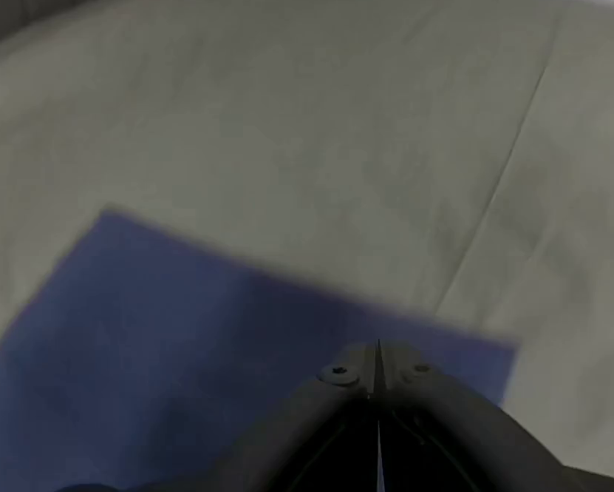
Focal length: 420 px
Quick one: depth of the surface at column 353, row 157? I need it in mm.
302 mm

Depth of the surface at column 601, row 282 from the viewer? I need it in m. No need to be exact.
0.20 m

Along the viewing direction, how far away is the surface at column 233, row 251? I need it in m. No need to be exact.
0.25 m

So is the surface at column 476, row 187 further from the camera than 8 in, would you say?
yep

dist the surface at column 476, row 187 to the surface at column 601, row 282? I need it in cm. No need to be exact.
11 cm

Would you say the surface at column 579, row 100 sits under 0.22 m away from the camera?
nope

